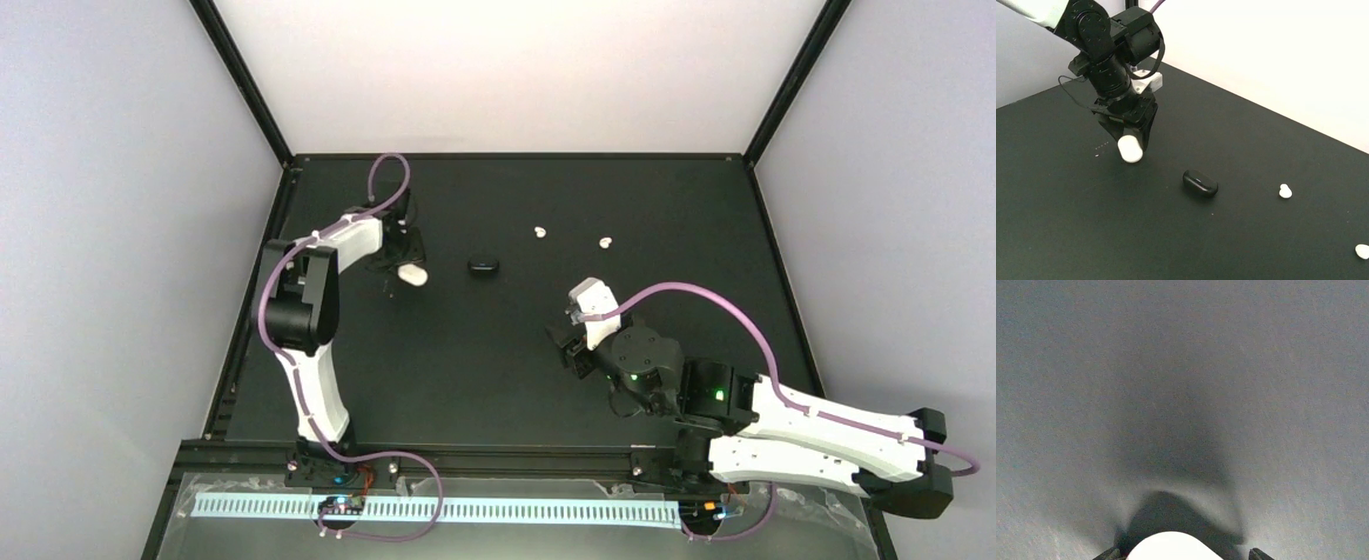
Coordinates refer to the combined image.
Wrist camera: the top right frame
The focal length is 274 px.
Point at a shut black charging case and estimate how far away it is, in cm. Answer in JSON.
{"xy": [1199, 182], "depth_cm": 46.4}
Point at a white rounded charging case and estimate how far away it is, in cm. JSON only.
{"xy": [1130, 149], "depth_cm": 49.5}
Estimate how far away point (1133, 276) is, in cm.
36.3
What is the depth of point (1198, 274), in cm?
37.2
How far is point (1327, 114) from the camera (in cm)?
63.1
